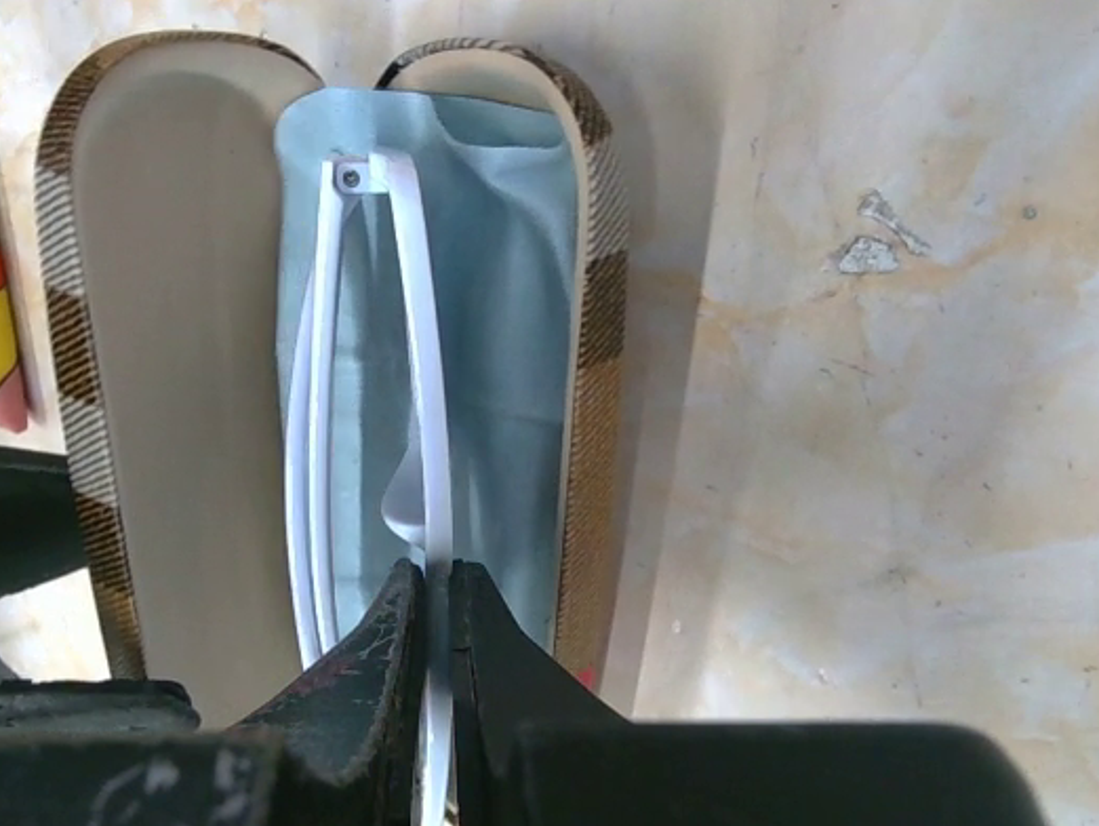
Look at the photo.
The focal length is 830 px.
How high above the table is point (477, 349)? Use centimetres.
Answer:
It's 1.9 centimeters up.
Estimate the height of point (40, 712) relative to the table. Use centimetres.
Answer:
Its height is 9.3 centimeters.
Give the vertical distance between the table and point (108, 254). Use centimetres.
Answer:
Its height is 7.3 centimeters.
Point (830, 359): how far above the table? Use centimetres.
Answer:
Its height is 0.0 centimeters.
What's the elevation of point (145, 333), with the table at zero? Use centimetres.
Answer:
Its height is 6.8 centimeters.
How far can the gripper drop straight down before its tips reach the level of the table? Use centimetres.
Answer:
The drop is 3.1 centimeters.
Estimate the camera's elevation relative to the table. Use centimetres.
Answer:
The camera is at 13.3 centimeters.
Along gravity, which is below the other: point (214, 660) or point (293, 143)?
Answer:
Point (293, 143) is lower.
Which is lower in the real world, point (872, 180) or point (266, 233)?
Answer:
Point (872, 180) is lower.
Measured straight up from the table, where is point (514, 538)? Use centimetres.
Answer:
It's 1.8 centimeters up.
